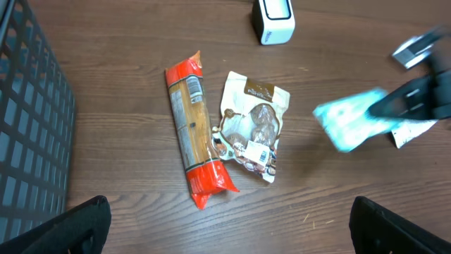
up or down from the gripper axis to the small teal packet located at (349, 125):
Down.
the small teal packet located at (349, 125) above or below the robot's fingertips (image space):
Above.
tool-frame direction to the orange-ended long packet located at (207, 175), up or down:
Down.
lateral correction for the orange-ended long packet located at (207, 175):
Left: 3.2 centimetres.
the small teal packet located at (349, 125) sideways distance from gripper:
Right: 18.8 centimetres.
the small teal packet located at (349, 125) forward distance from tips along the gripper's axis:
24.2 centimetres.
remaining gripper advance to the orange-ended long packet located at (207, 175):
24.3 centimetres.
